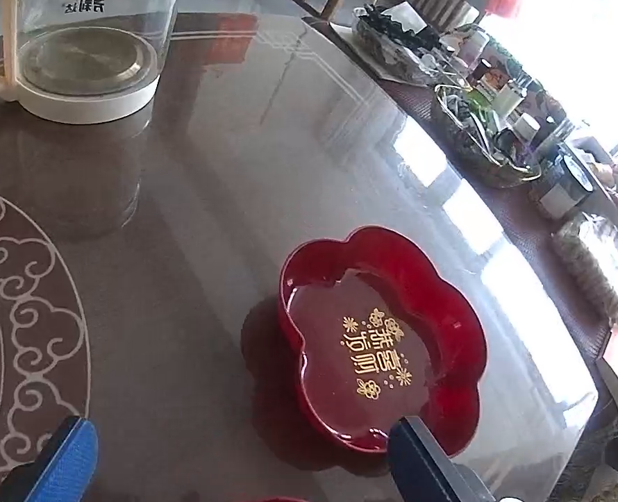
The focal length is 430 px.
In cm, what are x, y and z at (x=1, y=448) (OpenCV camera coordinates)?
(-16.1, 10.2, 16.5)

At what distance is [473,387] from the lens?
28.9 centimetres

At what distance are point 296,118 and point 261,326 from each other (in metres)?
0.249

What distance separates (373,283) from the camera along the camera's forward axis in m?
0.334

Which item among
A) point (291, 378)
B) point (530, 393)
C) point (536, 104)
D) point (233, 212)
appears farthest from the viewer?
point (536, 104)

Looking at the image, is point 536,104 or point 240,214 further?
point 536,104

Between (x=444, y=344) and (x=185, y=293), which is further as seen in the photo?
(x=444, y=344)

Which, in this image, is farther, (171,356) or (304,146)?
(304,146)

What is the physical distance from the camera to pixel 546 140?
0.786 meters

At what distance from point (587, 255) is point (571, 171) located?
0.159m

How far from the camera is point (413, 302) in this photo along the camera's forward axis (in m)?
0.337

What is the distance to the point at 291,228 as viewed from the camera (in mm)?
344

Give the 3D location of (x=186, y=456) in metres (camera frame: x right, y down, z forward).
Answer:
(-0.066, 0.114, 0.211)

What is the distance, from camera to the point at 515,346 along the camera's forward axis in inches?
15.47

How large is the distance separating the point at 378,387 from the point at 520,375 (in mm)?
186

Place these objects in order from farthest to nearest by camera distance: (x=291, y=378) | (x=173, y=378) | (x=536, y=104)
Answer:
(x=536, y=104)
(x=291, y=378)
(x=173, y=378)

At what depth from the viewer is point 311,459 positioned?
24.2cm

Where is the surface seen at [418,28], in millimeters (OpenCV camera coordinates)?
(238, -461, 780)

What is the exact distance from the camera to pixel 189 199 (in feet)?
1.038

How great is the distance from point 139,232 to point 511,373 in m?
0.349

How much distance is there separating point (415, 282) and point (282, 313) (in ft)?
0.432

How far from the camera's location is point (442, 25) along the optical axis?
102.93 inches
